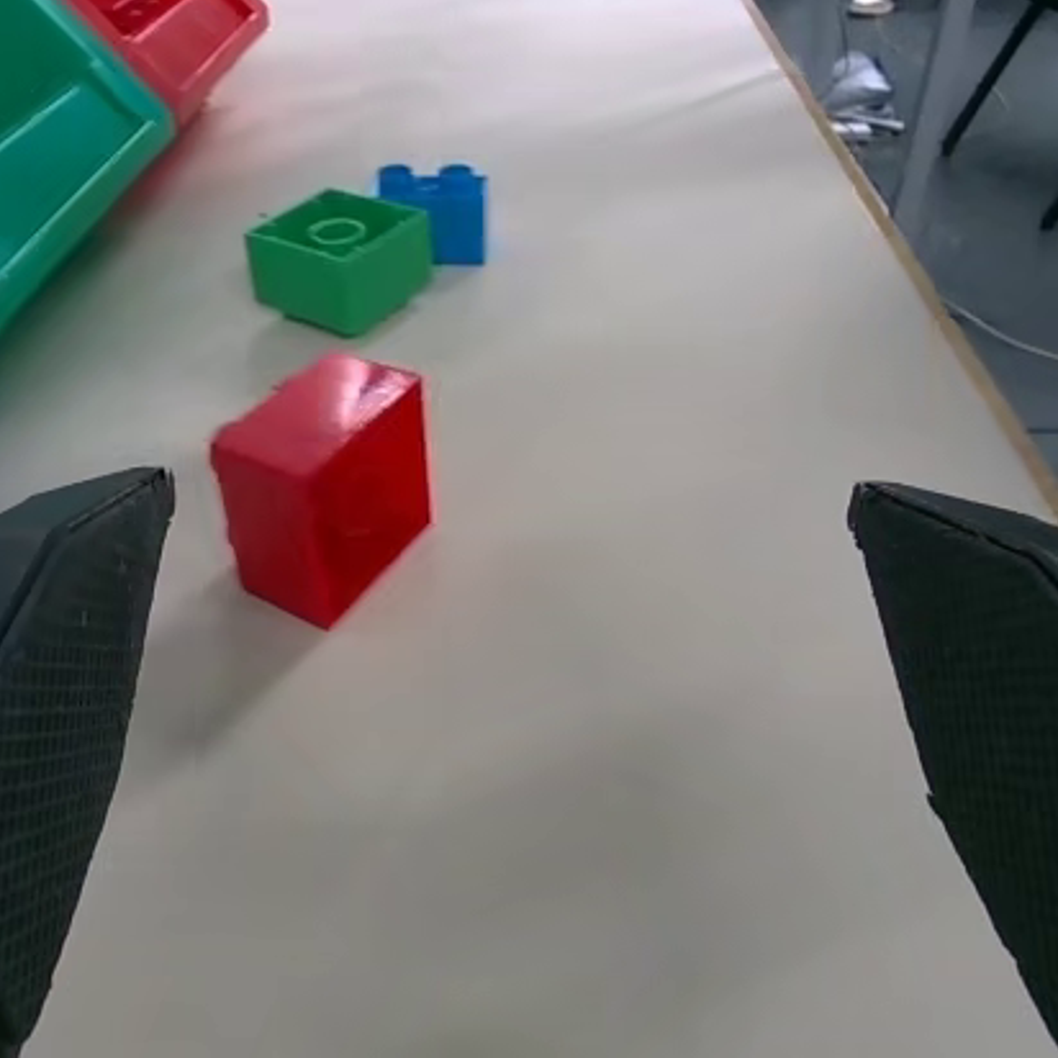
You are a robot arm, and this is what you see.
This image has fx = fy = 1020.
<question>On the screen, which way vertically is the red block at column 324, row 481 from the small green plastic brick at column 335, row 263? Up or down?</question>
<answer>down</answer>
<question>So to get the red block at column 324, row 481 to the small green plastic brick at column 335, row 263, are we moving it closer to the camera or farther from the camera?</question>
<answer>farther</answer>
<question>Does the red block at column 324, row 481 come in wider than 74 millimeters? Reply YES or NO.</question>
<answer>NO</answer>
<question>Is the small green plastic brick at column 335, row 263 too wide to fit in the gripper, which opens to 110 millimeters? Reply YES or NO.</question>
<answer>NO</answer>
